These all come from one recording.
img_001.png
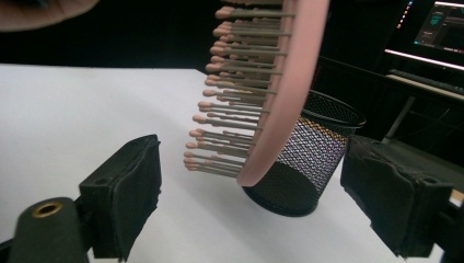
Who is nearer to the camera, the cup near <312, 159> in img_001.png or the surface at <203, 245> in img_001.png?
surface at <203, 245> in img_001.png
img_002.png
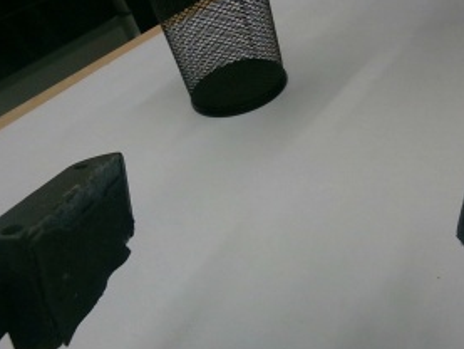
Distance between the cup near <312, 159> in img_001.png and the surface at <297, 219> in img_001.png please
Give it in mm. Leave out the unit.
61
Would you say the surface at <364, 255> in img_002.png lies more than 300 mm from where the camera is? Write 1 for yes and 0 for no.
0
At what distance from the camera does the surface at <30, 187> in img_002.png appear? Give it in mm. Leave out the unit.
287
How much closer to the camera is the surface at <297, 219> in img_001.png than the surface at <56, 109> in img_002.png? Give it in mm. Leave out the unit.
174
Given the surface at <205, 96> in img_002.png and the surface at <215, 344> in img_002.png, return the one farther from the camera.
surface at <205, 96> in img_002.png
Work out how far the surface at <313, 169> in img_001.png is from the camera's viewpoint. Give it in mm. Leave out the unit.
201
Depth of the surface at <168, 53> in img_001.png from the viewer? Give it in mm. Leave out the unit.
1170
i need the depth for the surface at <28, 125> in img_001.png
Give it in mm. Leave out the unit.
239
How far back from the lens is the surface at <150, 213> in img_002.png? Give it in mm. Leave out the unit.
224
